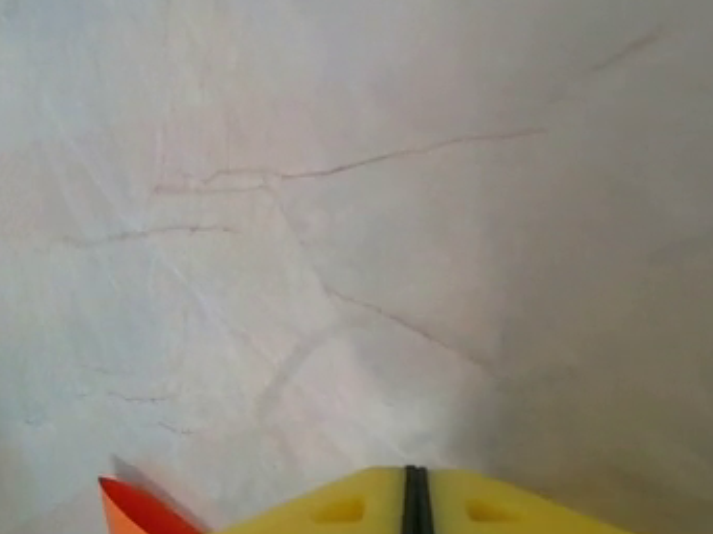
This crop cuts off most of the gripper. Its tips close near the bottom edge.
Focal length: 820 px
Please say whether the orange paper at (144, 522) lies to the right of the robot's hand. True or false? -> False
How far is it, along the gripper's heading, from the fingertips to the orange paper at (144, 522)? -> 5.3 cm
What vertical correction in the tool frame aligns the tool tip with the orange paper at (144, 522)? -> Down: 6.1 cm
